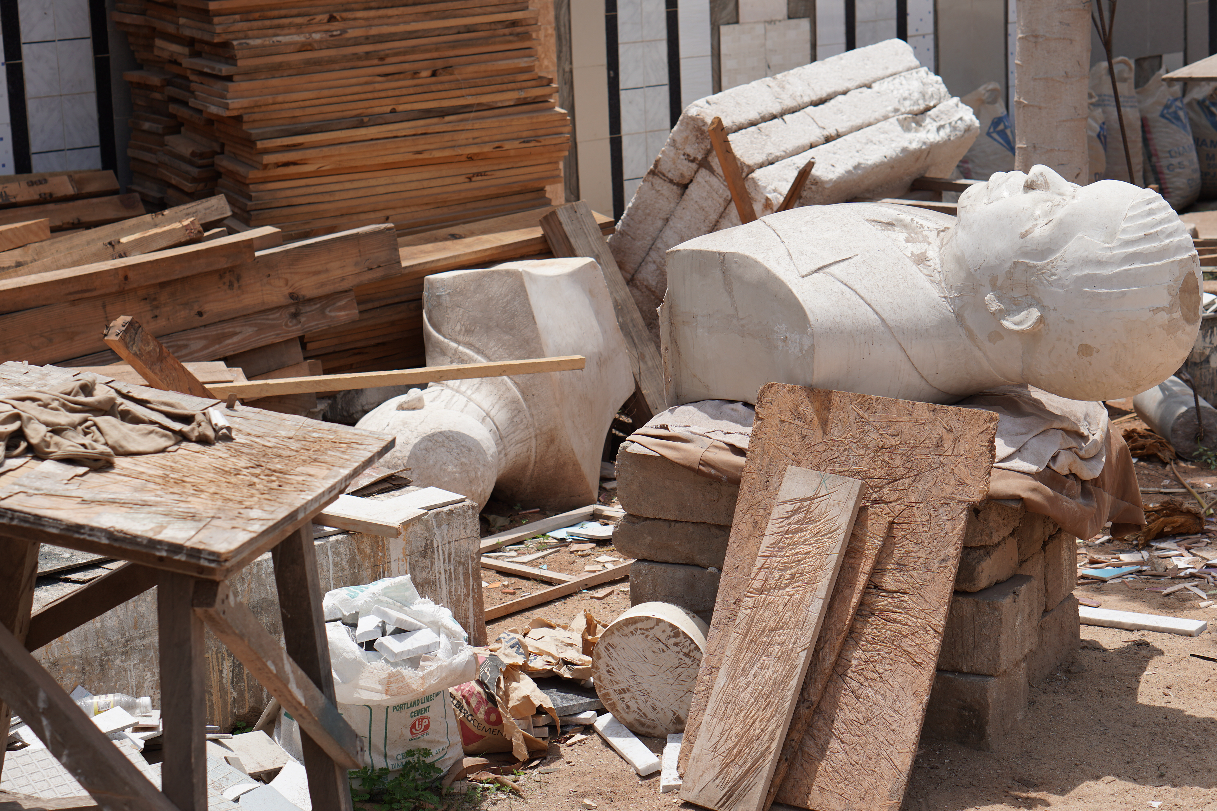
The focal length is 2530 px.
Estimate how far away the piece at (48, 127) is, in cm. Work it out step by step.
Edges: (44, 96), (49, 151)
True size ≈ 20.9 cm
Apparent size = √((49 − 44)² + (151 − 96)²) = 55 px
Distance = focal length × true size / apparent size = 2530 × 20.9 / 55 = 961.4 cm
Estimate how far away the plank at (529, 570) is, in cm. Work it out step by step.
Edges: (480, 560), (573, 580)
True size ≈ 25.2 cm
Apparent size = √((573 − 480)² + (580 − 560)²) = 95 px
Distance = focal length × true size / apparent size = 2530 × 25.2 / 95 = 671.1 cm
